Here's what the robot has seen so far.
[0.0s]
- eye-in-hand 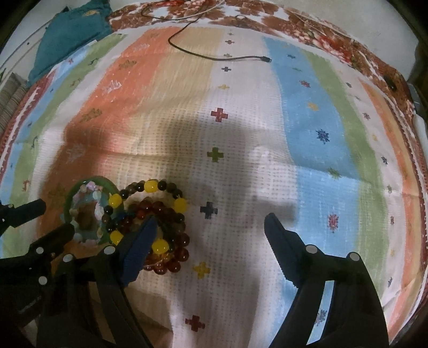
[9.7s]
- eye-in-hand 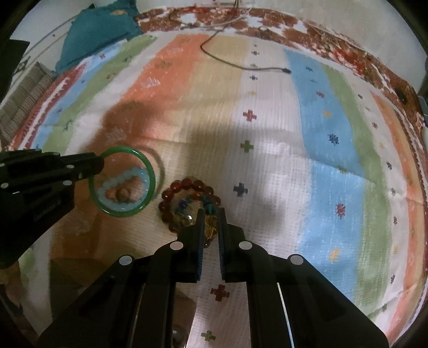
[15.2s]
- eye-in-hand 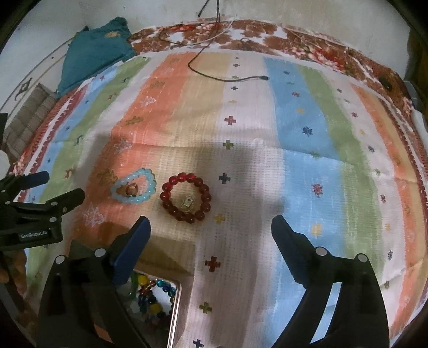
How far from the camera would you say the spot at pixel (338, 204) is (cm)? 19.5 centimetres or so.
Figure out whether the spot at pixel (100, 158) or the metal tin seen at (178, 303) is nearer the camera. The metal tin seen at (178, 303), by the look of it.
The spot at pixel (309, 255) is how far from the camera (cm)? Roughly 6.5 centimetres.
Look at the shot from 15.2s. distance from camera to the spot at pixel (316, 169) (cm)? Around 21.8 centimetres.
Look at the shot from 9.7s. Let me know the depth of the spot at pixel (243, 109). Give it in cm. I'd estimate 22.6 centimetres.
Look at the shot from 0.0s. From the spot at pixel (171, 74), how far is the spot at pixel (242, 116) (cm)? It's about 13.7 centimetres.
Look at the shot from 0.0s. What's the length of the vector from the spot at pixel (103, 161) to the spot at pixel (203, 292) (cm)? ~17.7 centimetres
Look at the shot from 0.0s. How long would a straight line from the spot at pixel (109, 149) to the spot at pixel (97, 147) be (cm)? ~2.3 centimetres
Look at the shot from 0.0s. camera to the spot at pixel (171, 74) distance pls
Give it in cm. Close to 21.8 centimetres.
